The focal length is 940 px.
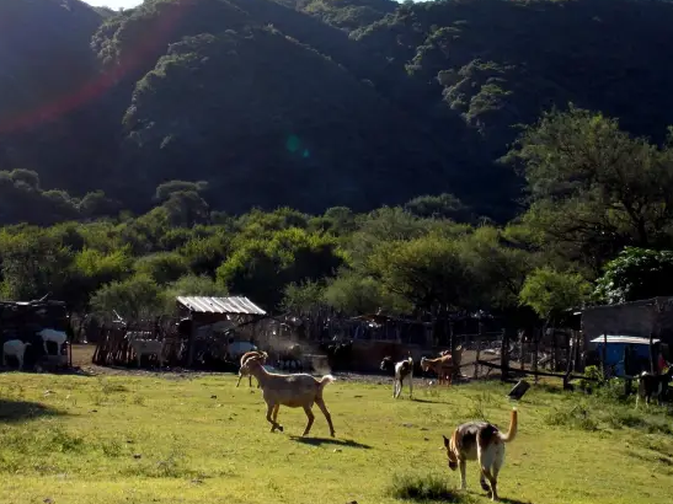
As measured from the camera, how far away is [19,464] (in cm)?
1371

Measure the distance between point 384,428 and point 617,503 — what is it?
289 inches

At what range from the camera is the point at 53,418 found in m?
19.8

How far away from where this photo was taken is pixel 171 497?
11.5 metres

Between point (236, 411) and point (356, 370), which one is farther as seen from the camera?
point (356, 370)

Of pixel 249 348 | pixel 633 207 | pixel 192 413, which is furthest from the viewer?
pixel 633 207

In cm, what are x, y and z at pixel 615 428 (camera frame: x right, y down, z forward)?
(703, 445, 2345)

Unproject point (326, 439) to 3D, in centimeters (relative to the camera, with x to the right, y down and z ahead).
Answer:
(-18, 354, 1789)

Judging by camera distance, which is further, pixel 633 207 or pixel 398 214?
pixel 398 214

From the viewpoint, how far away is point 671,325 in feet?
122

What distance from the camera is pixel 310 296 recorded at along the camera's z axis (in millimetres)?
62842

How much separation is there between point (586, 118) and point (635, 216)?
302 inches

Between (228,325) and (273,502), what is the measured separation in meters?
33.8

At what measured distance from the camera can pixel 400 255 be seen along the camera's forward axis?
187 feet

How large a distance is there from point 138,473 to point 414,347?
32.6m

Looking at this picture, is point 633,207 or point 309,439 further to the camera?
point 633,207

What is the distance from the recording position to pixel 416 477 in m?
12.7

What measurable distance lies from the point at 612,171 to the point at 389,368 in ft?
63.7

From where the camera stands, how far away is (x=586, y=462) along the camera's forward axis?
1729 cm

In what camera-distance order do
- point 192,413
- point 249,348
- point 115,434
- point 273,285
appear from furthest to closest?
point 273,285, point 249,348, point 192,413, point 115,434

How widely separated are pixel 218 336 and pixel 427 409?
21.2m

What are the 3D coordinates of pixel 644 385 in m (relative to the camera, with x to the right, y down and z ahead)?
(9.38, 4.07, 28.35)

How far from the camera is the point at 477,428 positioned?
13064 millimetres
